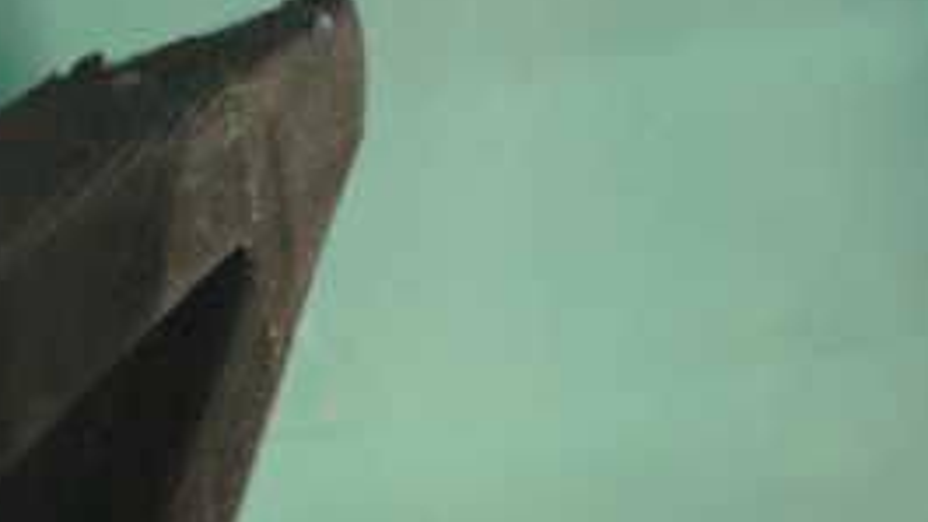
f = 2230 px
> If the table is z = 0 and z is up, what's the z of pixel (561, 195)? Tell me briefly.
Measured up from the table, pixel (561, 195) is at 0.0 cm.
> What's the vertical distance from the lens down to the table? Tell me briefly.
The lens's height over the table is 36.0 cm.
